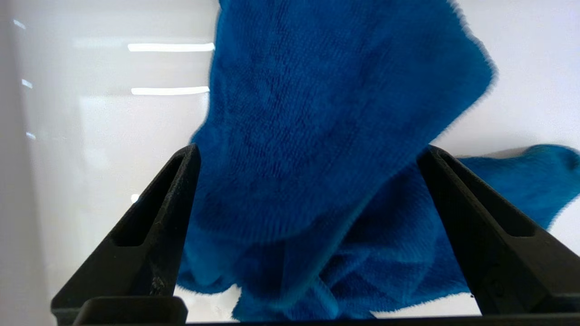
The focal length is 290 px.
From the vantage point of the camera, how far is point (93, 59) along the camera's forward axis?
0.587ft

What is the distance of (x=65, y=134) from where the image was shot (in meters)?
0.184

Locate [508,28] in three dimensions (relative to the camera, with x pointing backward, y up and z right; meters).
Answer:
(-0.172, 0.081, 0.130)

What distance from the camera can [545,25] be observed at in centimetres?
17.2

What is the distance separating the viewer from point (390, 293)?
15.8 cm

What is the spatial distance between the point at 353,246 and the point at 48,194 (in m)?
0.195

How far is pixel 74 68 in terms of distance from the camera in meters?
0.179

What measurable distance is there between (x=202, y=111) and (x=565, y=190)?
0.217 m

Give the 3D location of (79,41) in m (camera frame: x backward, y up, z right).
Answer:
(-0.177, 0.076, -0.131)

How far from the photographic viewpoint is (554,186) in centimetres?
16.2

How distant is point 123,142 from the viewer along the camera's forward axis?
0.185 meters

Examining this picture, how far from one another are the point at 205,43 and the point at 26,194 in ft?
0.480

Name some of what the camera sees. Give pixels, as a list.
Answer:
- towel [317,113]

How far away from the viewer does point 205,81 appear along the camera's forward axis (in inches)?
7.11

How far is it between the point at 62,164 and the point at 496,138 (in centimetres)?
27.4
